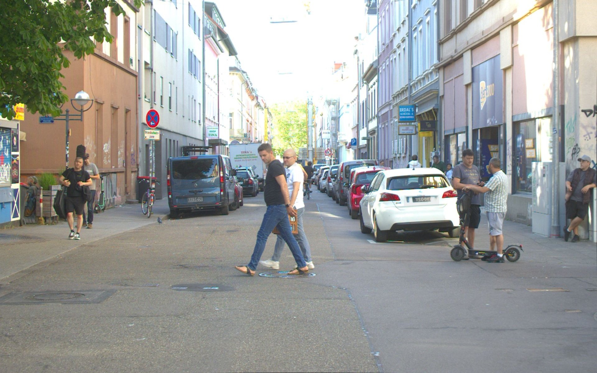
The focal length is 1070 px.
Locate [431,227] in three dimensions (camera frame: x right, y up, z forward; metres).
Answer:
(2.73, -0.90, 21.62)

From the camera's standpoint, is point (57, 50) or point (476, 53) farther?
point (476, 53)

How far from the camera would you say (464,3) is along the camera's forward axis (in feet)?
117

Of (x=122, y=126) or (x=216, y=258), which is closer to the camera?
(x=216, y=258)

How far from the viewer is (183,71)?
182 ft

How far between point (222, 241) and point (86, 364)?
12894 mm

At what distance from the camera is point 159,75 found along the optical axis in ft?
154

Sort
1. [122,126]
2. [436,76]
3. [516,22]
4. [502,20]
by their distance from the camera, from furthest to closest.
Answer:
[436,76], [122,126], [502,20], [516,22]

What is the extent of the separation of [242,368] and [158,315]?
2977 mm

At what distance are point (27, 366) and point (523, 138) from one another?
1993cm

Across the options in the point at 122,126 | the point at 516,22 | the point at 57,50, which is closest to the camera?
the point at 57,50

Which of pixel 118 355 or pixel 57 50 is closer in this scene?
pixel 118 355

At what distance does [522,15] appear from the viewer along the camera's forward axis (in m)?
26.4

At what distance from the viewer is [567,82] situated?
68.3 ft

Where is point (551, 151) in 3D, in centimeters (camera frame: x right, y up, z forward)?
(571, 69, 2385)

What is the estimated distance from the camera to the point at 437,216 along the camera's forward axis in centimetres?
2126

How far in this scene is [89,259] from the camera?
17161 millimetres

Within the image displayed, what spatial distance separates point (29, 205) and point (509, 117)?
40.8ft

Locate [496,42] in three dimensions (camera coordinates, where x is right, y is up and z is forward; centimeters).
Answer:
(555, 388, 2955)

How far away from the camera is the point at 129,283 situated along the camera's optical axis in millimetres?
14121

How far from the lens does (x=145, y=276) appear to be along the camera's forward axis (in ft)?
48.5

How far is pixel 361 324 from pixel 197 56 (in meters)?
53.9

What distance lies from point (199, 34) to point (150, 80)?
21.2 metres
